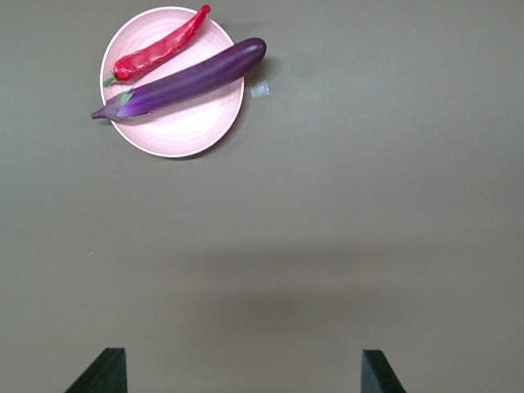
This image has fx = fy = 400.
From the wrist cam's point of view, where is the pink plate at 181,130 relative to the gripper's aim, horizontally and vertically (inches)?

4.5 inches to the left, 5.3 inches up.

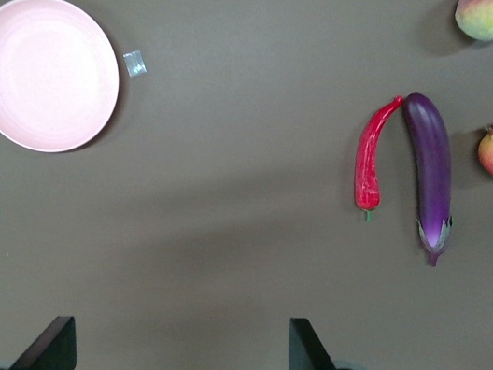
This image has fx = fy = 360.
From the wrist cam's point of view, where is the eggplant at 424,121 relative to the gripper's aim, horizontally and vertically (inches)?

11.5 inches to the right, 4.8 inches up.

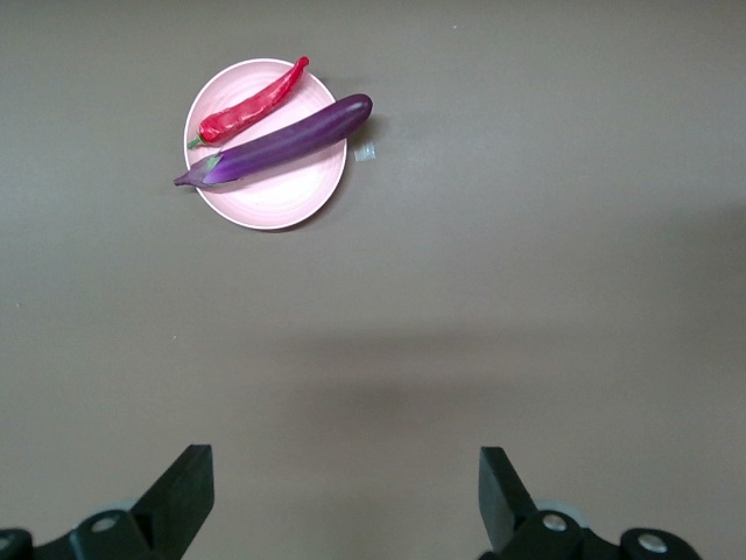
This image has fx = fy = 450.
From the wrist cam's point of view, where is the eggplant at 330,125 relative to the gripper's aim, horizontally and vertically (inches)?

1.6 inches to the left, 8.2 inches up.

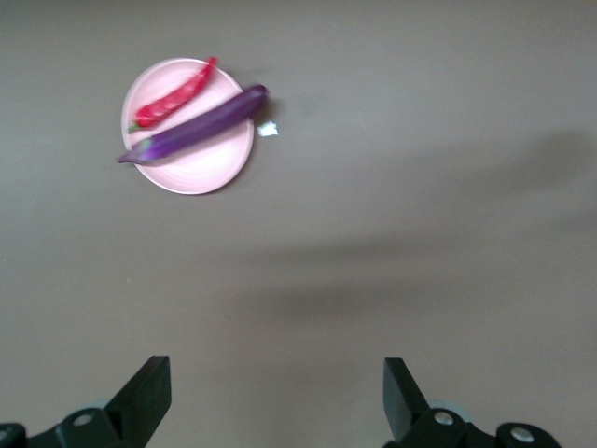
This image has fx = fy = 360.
From the wrist cam's point of view, where is the eggplant at 159,147 relative to the gripper's aim, horizontally and vertically (inches)?

7.7 inches to the left, 5.8 inches up.

